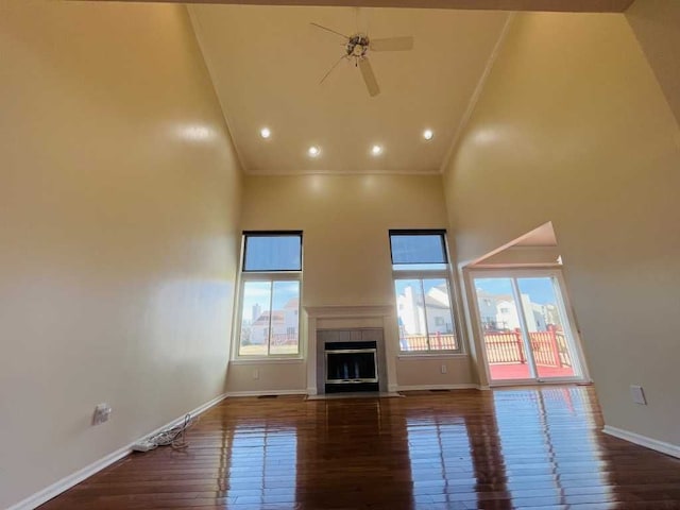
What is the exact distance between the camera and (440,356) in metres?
4.73

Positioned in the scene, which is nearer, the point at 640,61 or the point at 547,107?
the point at 640,61

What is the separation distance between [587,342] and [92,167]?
3.98 meters

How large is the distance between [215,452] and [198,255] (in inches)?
81.0

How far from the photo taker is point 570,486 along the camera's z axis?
1480 mm

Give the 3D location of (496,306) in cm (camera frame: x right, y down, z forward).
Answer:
(274, 90, 500)

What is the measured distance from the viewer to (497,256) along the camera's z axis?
188 inches

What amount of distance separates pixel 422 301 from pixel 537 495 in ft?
12.2

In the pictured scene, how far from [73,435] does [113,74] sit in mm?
2280

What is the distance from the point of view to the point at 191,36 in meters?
3.36

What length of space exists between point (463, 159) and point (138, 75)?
445 cm

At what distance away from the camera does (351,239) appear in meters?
5.23

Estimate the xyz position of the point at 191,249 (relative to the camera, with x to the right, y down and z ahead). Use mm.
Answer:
(-1651, -65, 3178)

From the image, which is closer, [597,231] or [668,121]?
[668,121]

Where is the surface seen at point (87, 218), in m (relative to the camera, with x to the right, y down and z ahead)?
(-1.52, -0.22, 1.72)

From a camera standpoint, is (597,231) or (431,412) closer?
(597,231)

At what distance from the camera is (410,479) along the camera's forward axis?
1600 millimetres

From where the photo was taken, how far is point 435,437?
2273 mm

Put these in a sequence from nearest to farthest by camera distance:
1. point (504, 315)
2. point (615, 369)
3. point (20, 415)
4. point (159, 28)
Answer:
point (20, 415), point (615, 369), point (159, 28), point (504, 315)

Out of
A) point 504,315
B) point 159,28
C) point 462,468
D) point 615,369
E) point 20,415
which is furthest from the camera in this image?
point 504,315

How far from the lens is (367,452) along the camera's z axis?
6.67 ft

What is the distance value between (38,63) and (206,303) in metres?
2.70

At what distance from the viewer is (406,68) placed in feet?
12.5
